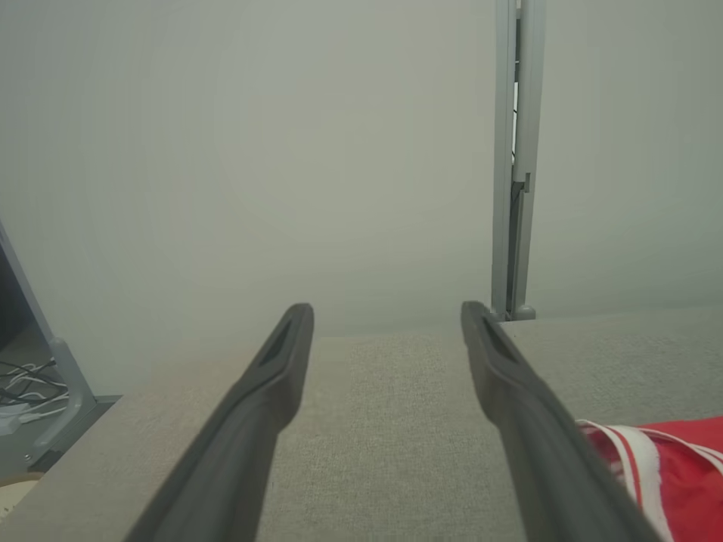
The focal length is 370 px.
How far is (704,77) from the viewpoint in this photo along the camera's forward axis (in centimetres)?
54.2

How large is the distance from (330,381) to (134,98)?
624 millimetres

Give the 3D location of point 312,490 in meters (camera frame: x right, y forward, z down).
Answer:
(-0.034, 0.252, 0.153)

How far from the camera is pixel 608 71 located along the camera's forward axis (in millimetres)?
566

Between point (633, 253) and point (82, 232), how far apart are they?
1.089 m

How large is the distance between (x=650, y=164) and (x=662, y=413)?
530 millimetres

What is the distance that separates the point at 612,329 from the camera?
38.7 cm

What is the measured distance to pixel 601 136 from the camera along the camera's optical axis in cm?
60.1

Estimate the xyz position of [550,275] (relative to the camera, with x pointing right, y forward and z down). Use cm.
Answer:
(37.7, 70.0, 0.8)

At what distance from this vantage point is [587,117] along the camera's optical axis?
595mm

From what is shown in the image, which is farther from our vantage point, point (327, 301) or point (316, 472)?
point (327, 301)

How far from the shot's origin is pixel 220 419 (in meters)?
0.068

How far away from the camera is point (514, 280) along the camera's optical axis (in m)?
0.716

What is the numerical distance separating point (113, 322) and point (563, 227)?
968 millimetres

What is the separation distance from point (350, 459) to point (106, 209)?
28.90 inches

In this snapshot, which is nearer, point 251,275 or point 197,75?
point 197,75

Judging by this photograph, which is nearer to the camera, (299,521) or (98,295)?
(299,521)

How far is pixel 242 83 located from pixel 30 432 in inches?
36.91

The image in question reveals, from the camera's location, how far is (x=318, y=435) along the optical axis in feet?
0.981

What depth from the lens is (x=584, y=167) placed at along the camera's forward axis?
62.2 cm

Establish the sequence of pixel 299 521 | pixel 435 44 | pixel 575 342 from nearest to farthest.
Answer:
pixel 299 521
pixel 575 342
pixel 435 44

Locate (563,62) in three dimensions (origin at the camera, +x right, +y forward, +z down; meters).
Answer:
(0.328, 0.574, -0.340)

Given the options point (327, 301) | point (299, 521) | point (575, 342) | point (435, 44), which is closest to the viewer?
point (299, 521)
